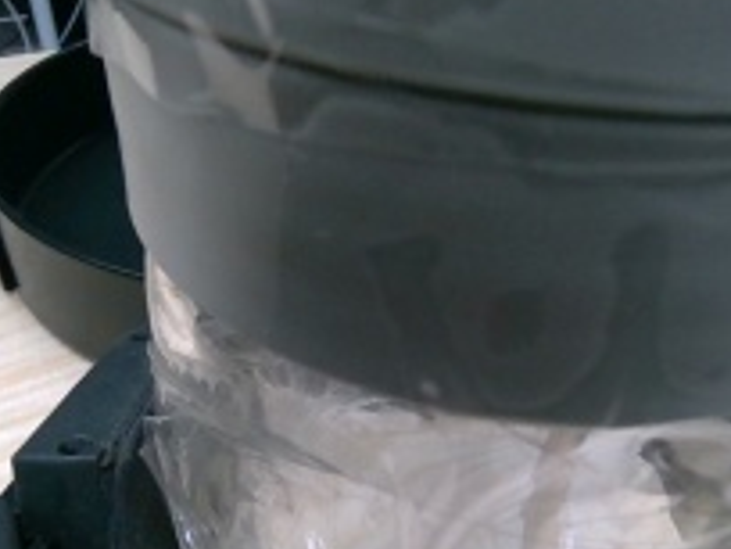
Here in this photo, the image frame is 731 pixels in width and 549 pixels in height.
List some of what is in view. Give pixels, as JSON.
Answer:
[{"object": "cylinder", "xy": [514, 260]}]

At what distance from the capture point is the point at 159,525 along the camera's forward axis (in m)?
0.08

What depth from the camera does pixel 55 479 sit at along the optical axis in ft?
0.24

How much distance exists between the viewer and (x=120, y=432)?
0.08 meters

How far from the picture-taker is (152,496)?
82 mm

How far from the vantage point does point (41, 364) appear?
23.6 centimetres

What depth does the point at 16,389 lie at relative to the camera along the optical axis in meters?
0.23

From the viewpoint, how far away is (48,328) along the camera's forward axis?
0.819 feet

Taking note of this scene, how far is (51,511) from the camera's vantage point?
0.237 ft
